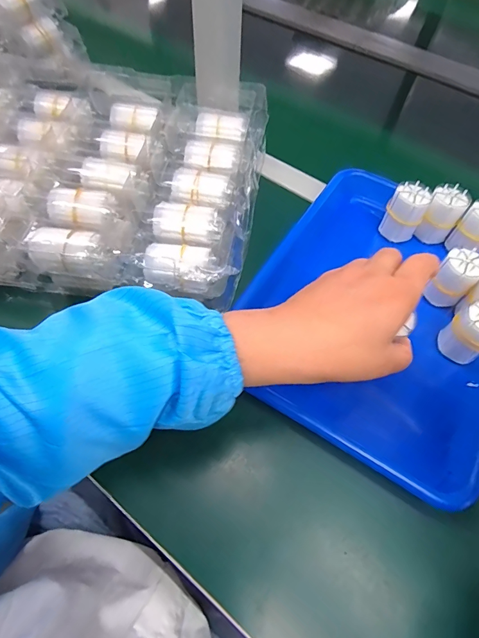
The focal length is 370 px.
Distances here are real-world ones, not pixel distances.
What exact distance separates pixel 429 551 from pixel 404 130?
1374 millimetres

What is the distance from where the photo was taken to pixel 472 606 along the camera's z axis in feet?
0.91

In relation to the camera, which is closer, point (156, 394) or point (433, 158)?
point (156, 394)

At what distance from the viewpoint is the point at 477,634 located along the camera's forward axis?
267 millimetres

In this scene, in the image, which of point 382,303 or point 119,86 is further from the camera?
point 119,86

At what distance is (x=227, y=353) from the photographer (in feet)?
0.76

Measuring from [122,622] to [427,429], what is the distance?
1.030 feet

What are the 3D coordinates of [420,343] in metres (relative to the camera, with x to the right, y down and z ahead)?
(0.198, 0.026, 0.401)

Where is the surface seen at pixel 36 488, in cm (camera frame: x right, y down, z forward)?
(-14.2, 11.9, 25.9)

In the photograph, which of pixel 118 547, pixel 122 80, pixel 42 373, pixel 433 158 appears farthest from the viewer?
pixel 433 158

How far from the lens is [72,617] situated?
10.52 inches

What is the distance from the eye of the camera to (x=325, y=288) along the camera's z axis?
26.4 centimetres

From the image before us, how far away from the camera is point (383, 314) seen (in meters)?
0.24

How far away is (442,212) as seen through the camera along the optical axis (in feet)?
1.33

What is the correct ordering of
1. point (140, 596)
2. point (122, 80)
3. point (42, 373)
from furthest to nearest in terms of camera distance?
point (122, 80)
point (140, 596)
point (42, 373)

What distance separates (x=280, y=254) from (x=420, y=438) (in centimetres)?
22.7

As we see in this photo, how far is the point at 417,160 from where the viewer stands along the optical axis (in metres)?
1.38

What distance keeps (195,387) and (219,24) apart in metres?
0.41

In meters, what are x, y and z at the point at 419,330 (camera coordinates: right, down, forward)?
(0.198, 0.013, 0.405)

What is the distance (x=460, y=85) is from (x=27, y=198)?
134.4 cm

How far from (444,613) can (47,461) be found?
12.59 inches

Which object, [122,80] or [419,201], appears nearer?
[419,201]

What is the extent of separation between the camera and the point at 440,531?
1.024 ft
